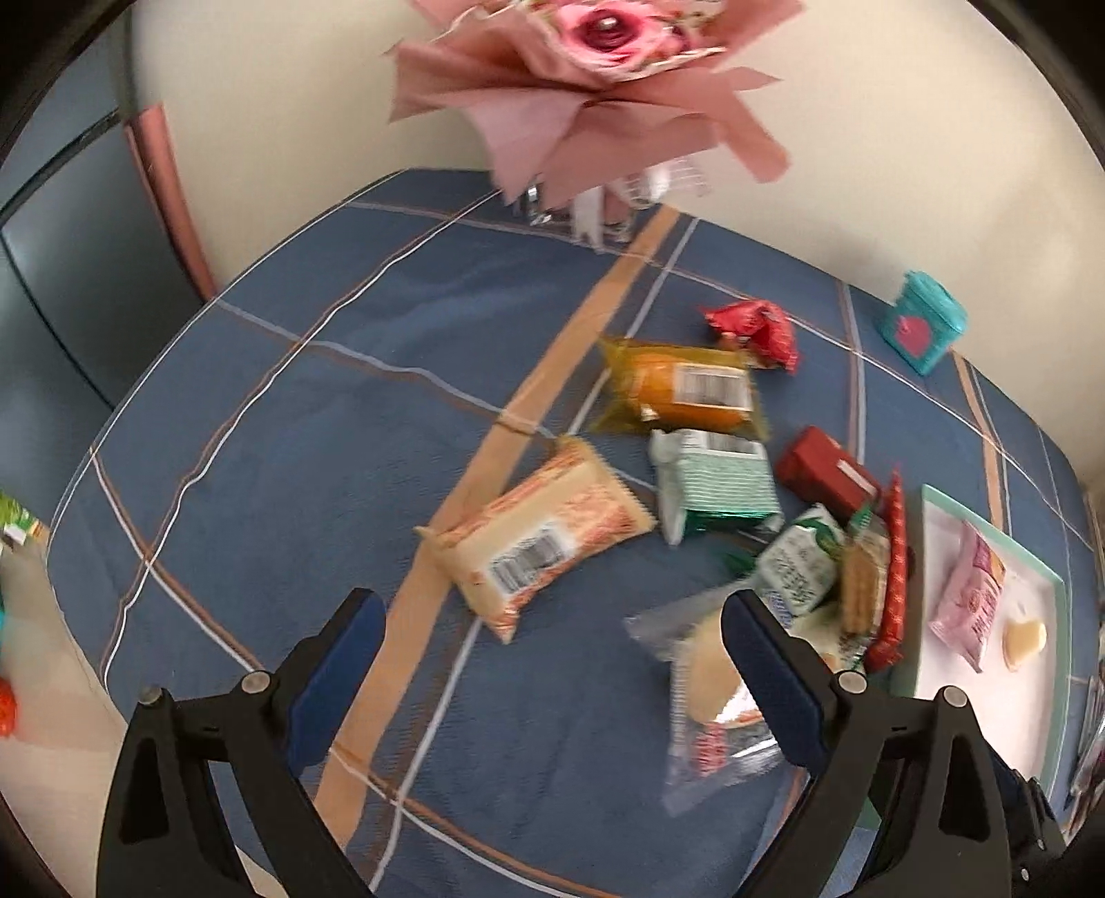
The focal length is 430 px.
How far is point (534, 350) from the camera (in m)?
0.287
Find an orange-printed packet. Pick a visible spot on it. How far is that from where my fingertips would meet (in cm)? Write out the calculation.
Where the fingertips would meet: at (549, 585), depth ≈ 13.1 cm
Orange-printed packet: at (573, 510), depth ≈ 19.2 cm
Forward = object depth − fingertip depth = 19.2 − 13.1 = 6.1 cm
Right of the fingertips ≈ 1.1 cm
Down from the fingertips ≈ -1.9 cm
Distance = √(forward² + right² + down²) = √(6.1² + 1.1² + (-1.9)²) = 6.5 cm
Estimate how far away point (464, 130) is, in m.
0.436
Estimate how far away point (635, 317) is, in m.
0.310
